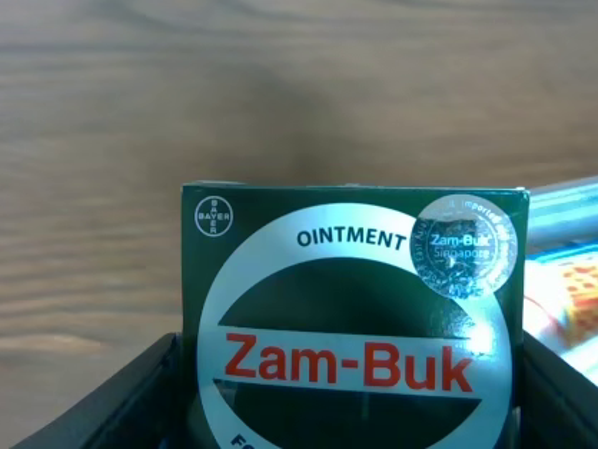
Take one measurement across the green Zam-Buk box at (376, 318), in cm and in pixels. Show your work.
True size ≈ 5.9 cm
Opposite edges: (184, 315), (520, 321)
Size in pixels = sqrt((520 - 184)^2 + (321 - 315)^2) = 336 px
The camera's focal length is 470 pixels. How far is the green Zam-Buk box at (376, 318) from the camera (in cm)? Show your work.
Depth = focal length * true size / size in pixels = 470 * 5.9 / 336 = 8.3 cm
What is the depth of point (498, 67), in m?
0.357
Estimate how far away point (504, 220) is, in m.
0.078
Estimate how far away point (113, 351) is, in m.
0.264
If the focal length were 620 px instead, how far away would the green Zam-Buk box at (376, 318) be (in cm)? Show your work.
Depth = focal length * true size / size in pixels = 620 * 5.9 / 336 = 10.9 cm
